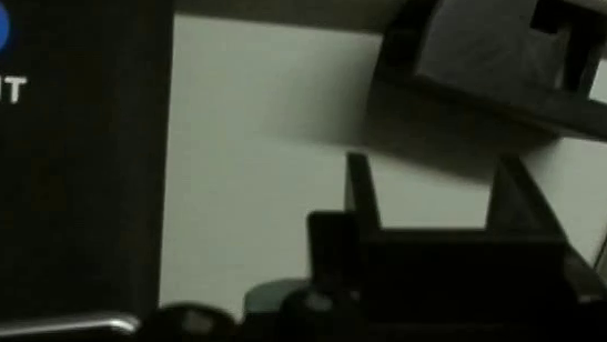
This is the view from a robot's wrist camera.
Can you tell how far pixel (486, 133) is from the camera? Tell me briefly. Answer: Somewhere near 12.2 inches.
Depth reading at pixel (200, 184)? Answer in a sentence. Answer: It's roughly 11.5 inches from the lens.
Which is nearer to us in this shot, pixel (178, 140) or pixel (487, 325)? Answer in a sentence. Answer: The nearer one is pixel (487, 325).
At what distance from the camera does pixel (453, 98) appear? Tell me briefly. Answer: Roughly 10.9 inches.
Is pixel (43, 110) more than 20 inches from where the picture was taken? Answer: No.
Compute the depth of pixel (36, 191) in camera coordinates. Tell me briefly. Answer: 10.2 inches.
